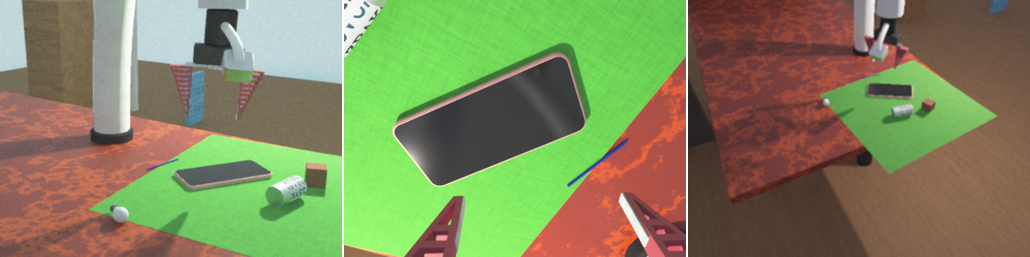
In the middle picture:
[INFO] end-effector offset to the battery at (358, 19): Left 103mm, then up 72mm, then forward 76mm.
